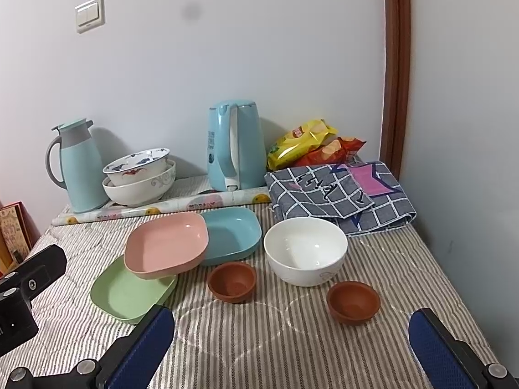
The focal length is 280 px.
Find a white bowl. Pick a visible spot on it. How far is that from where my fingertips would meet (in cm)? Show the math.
Where the fingertips would meet: at (293, 306), depth ~ 12.9 cm
White bowl: at (305, 250), depth ~ 44.8 cm
Ahead = object depth - fingertip depth = 44.8 - 12.9 = 31.9 cm
Right of the fingertips ~ 2.2 cm
Down from the fingertips ~ -0.2 cm
Distance = sqrt(ahead**2 + right**2 + down**2) = sqrt(31.9**2 + 2.2**2 + (-0.2)**2) = 32.0 cm
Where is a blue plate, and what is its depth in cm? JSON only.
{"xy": [231, 232], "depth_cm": 51.5}
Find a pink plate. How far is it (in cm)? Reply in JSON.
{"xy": [167, 246], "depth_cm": 43.8}
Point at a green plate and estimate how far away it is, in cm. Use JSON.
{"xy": [131, 292], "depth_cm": 39.4}
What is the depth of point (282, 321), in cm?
36.3
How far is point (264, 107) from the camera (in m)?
0.682
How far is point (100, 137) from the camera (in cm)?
63.0
